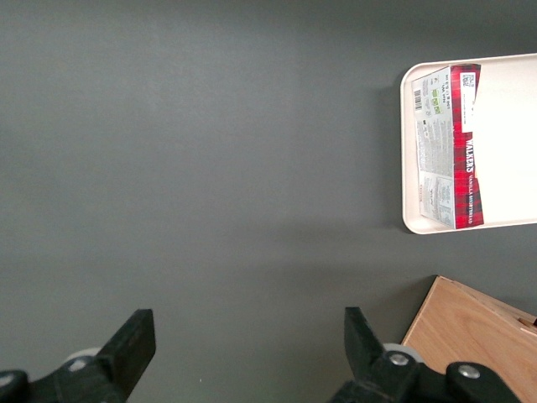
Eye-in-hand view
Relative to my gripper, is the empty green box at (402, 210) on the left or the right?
Not found.
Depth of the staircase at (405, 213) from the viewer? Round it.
Staircase not found.
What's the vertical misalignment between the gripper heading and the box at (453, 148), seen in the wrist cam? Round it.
Up: 8 cm.
